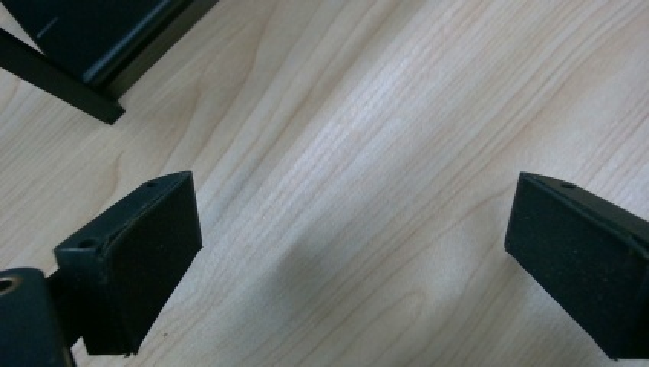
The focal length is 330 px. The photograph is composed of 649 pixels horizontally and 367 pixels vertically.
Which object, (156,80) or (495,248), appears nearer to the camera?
(495,248)

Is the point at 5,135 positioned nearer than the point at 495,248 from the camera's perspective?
No

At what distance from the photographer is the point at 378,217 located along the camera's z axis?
0.116m

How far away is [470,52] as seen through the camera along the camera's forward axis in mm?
127

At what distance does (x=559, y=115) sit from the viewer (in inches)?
4.43

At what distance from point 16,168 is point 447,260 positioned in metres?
0.204

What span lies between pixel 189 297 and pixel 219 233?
0.026 meters

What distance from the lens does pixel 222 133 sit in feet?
0.466

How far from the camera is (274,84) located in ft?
0.470

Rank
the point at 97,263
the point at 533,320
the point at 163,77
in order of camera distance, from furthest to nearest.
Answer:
the point at 163,77 > the point at 533,320 > the point at 97,263

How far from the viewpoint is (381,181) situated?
0.120 m

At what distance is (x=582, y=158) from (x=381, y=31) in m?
0.088

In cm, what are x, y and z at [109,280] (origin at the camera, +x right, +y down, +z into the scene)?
(-3.8, 1.7, 5.9)

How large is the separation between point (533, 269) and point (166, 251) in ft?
0.289

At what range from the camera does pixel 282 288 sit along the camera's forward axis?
0.117 meters

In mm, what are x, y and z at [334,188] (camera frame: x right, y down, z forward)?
(4, 2, 123)

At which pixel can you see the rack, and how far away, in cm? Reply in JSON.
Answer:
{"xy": [84, 52], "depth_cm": 15.5}

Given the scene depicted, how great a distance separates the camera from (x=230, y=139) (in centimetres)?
14.0
